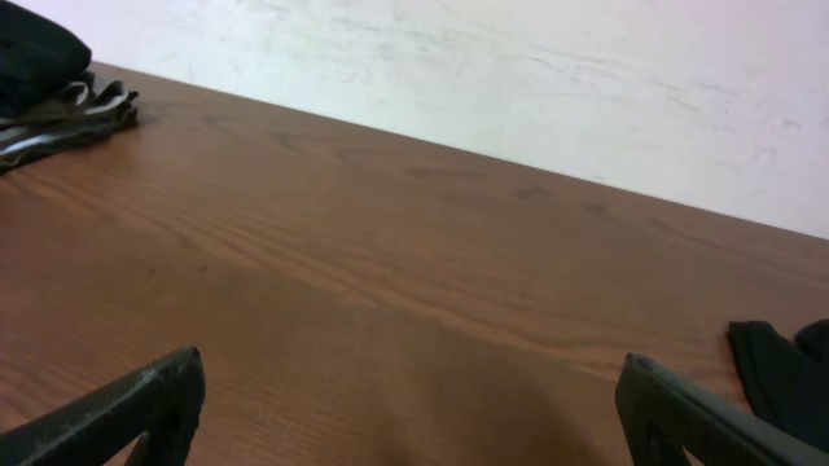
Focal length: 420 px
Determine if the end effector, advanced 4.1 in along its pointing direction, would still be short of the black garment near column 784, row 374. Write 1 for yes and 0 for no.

1

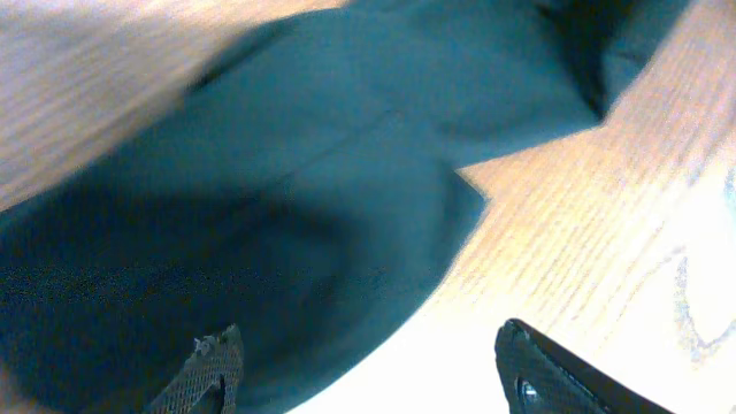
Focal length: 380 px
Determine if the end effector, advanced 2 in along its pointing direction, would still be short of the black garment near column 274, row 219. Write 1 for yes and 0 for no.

1

